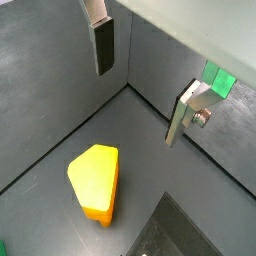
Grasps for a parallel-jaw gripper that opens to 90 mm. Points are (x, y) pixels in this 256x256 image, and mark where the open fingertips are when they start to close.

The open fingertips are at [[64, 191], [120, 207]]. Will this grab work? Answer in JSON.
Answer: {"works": true}

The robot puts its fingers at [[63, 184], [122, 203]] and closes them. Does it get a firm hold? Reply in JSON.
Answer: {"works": true}

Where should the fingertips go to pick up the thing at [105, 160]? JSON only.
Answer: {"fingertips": [[68, 200], [127, 166]]}

